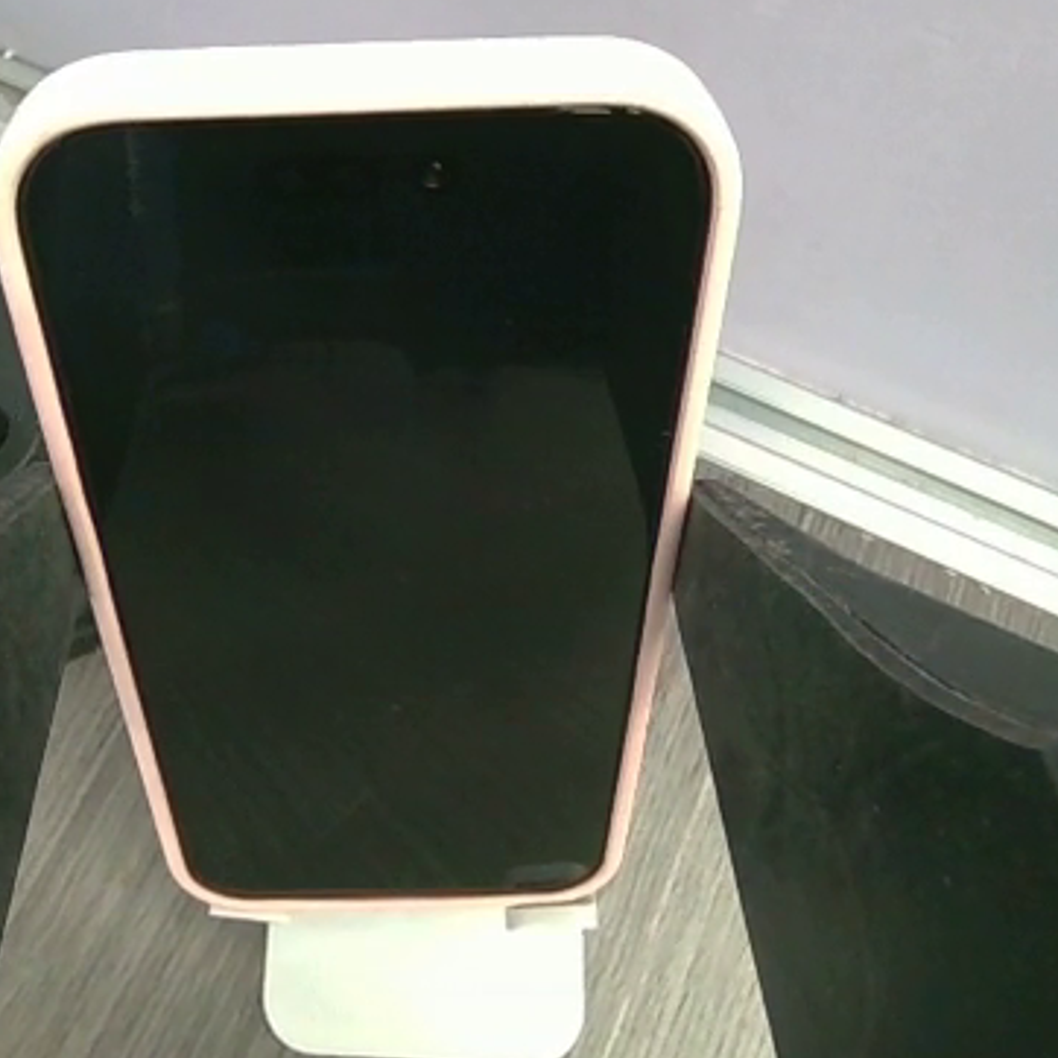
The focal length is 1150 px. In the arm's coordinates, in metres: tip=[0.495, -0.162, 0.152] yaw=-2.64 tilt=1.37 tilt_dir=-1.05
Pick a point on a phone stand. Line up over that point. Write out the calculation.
Phone stand: pixel (393, 986)
Spot straight below the gripper: (371, 510)
Offset right in the image ≈ -0.009 m
Offset up in the image ≈ -0.054 m
Image right, in the arm's axes = (cos(yaw), sin(yaw)) = (cos(-2.64), sin(-2.64)) = (-0.877, -0.481)
Image up, in the arm's axes = (-sin(yaw), cos(yaw)) = (0.481, -0.877)
Move = offset right * image right + offset up * image up = -0.009 * (-0.877, -0.481) + (-0.054) * (0.481, -0.877) = (-0.018, 0.052) m
Goal = tip + move = (0.495, -0.162) + (-0.018, 0.052) = (0.477, -0.110) m
Distance to move = sqrt((-0.018)^2 + 0.052^2) = 0.055 m
Lined up already (within 0.02 m)? 0.055 >= 0.02, so no
